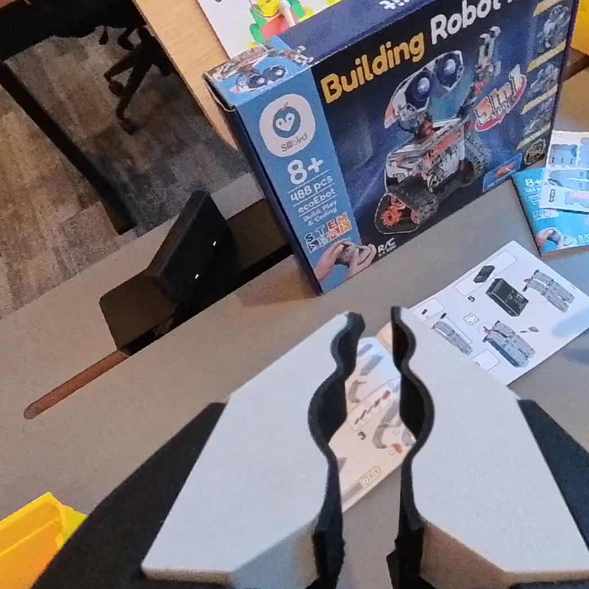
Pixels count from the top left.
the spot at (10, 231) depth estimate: 221.5 cm
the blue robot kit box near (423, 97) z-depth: 39.4 cm
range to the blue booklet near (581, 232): 43.7 cm
